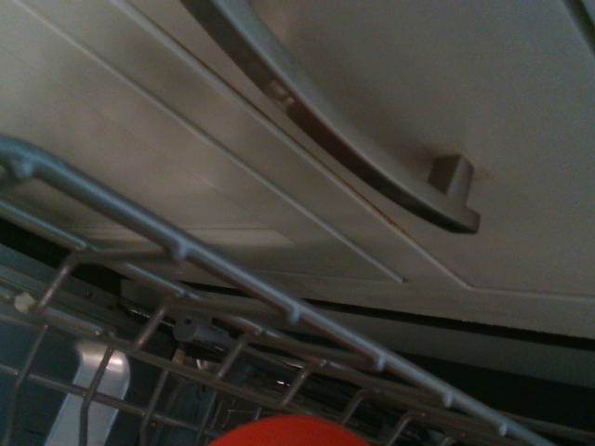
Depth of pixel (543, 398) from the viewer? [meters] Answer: 0.386 m
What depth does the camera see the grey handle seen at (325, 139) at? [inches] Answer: 6.2 in
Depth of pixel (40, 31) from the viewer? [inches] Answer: 9.3 in
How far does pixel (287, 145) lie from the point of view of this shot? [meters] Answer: 0.244 m
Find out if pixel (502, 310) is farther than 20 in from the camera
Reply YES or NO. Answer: NO
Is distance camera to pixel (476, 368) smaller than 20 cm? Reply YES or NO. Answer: NO
